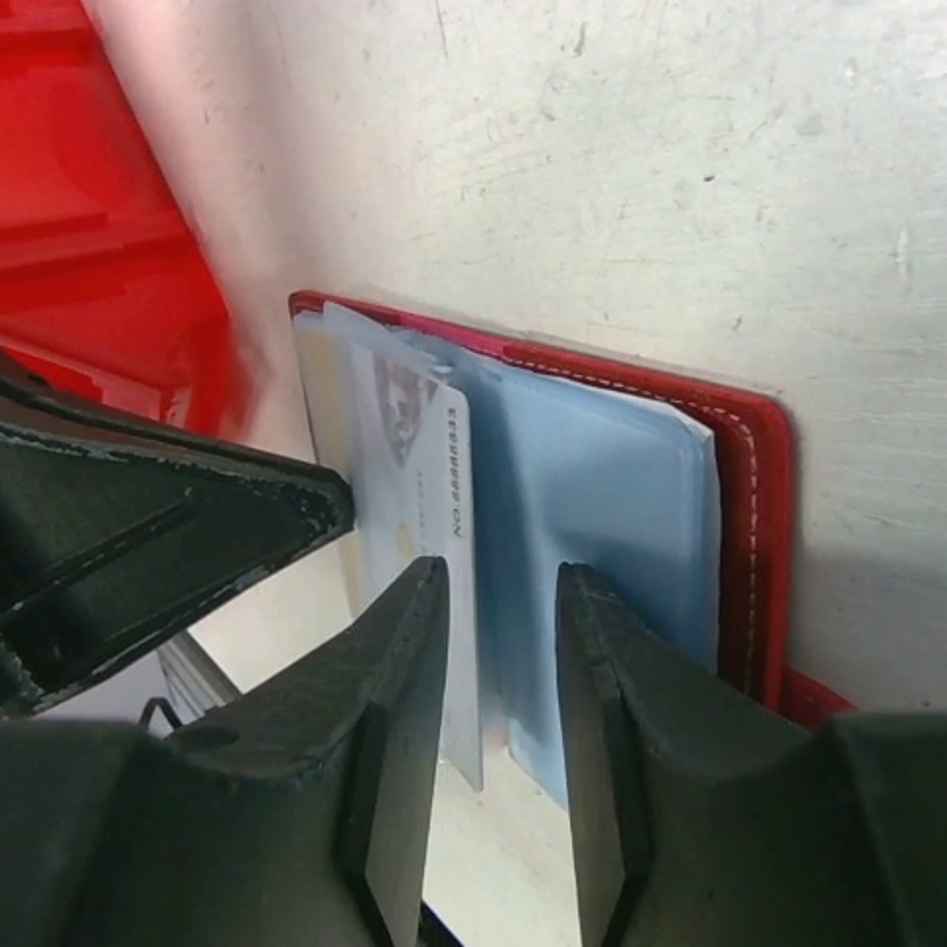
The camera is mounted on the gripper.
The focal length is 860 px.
Query: Need to know: does aligning with the white VIP card seen at column 385, row 413 require a leftward move of the jaws? (yes/no)
Result: Yes.
Query: How much farther forward along the approach axis is the white VIP card seen at column 385, row 413 than the fingertips?
Result: Roughly 0.046 m.
